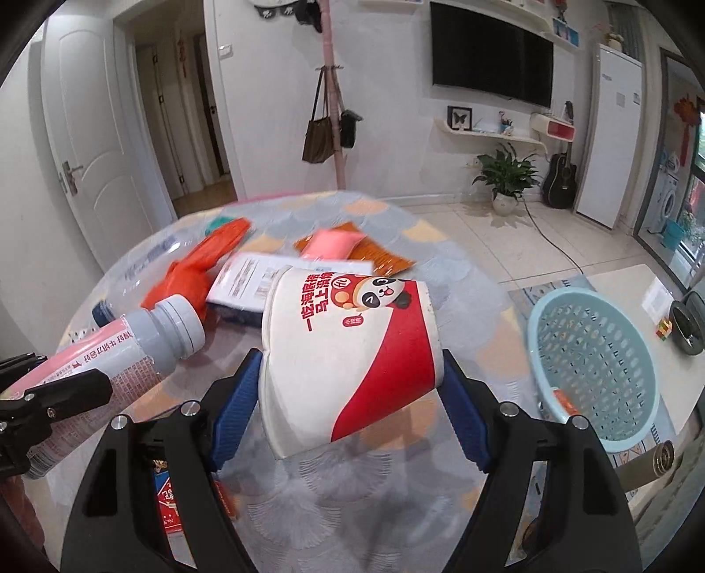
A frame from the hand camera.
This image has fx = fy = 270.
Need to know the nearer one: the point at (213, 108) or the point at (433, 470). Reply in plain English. I'd say the point at (433, 470).
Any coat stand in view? Yes
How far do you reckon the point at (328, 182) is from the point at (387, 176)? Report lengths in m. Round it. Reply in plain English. 0.4m or so.
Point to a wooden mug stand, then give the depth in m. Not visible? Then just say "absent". absent
